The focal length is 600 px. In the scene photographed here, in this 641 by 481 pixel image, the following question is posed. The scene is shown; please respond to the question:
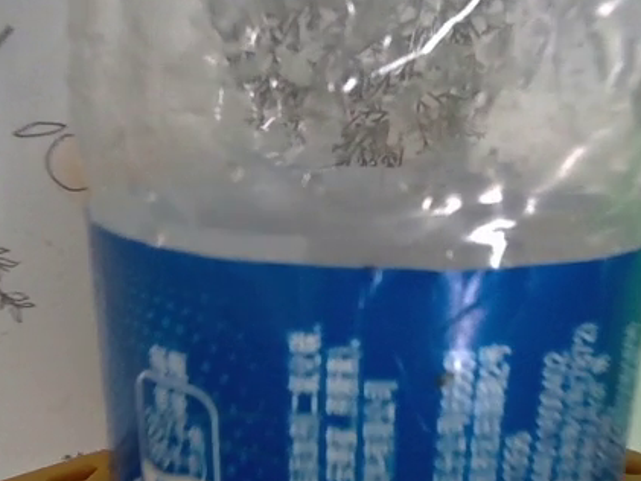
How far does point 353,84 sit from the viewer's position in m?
0.089

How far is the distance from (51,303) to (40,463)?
0.031m

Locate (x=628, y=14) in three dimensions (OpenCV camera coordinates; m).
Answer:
(0.046, -0.034, 0.088)

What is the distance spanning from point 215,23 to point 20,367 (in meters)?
0.064

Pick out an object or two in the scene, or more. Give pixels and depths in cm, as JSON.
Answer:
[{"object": "blue label", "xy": [376, 416], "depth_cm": 5.0}]

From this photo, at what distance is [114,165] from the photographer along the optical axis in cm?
9.1

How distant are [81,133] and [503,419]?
2.78 inches

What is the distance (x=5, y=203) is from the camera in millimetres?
91

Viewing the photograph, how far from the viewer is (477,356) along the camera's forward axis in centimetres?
5.1

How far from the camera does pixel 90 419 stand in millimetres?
103

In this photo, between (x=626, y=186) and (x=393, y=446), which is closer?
(x=393, y=446)

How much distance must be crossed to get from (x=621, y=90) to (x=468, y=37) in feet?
0.085

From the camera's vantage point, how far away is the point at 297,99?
0.089 meters

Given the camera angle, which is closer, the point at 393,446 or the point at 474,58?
the point at 393,446

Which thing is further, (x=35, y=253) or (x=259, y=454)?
(x=35, y=253)

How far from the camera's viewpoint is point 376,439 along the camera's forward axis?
5.1 cm

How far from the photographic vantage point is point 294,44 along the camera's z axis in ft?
0.285

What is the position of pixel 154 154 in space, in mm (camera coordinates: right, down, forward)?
(-25, -13, 90)
